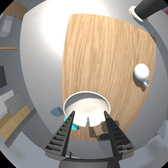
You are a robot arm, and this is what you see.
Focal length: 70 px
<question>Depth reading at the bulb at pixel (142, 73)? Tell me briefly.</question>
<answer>Looks like 151 mm.</answer>
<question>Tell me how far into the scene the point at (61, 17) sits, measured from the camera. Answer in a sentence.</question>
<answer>I'd estimate 160 mm.</answer>
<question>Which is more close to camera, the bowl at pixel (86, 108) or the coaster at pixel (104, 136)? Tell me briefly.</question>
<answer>Going with the bowl.</answer>
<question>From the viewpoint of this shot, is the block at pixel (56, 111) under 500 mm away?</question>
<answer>Yes.</answer>
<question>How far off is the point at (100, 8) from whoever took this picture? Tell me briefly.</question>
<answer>Around 136 mm.</answer>
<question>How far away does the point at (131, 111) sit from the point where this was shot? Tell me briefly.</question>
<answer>Depth: 250 mm.</answer>
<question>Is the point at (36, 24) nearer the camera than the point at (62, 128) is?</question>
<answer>No.</answer>
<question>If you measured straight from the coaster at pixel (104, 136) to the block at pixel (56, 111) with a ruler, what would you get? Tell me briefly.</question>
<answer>Straight line: 314 mm.</answer>
